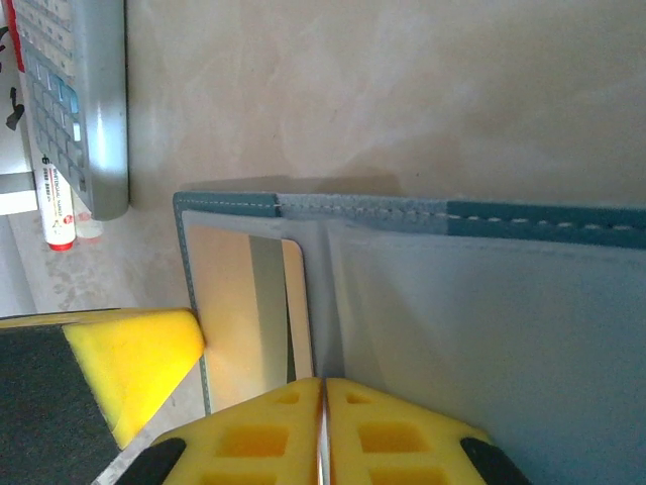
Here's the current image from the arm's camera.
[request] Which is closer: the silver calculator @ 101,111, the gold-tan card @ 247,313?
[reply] The gold-tan card
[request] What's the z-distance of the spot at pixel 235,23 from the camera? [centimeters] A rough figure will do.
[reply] Approximately 9 centimetres
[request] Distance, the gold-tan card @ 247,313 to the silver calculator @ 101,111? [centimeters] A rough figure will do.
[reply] Approximately 9 centimetres
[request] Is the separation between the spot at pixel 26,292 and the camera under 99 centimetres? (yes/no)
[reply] Yes
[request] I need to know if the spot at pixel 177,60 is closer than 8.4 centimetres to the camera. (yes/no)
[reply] No
